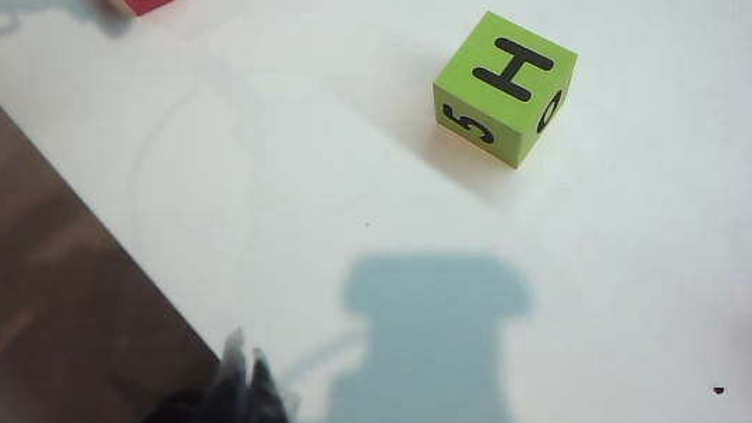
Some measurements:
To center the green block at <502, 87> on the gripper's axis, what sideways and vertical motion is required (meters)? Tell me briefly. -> Go 0.101 m to the right and 0.069 m down.
